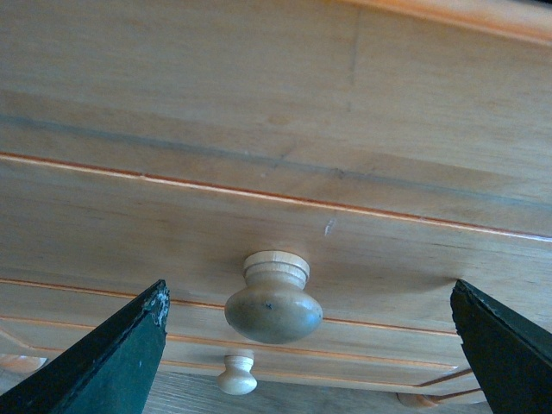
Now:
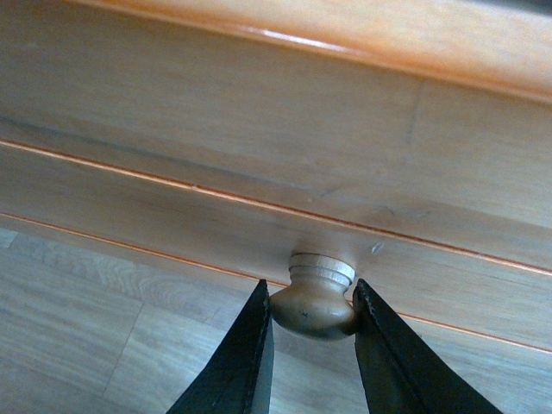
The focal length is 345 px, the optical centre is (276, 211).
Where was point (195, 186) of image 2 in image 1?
moved
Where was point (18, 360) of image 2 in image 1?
out of view
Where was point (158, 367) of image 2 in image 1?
out of view
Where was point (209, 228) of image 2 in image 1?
moved
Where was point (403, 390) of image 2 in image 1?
on the gripper
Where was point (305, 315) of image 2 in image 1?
moved
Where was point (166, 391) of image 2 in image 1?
out of view
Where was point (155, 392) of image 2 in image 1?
out of view
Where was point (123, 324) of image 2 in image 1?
out of view
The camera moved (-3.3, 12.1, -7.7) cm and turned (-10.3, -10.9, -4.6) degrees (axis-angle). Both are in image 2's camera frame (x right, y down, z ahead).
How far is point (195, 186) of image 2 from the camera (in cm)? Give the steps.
Match in image 1: it moved, so can't triangulate
Depth by eye ≈ 7.0 cm
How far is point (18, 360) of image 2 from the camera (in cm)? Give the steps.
Match in image 1: out of view, so can't triangulate
Depth by eye ≈ 37.7 cm
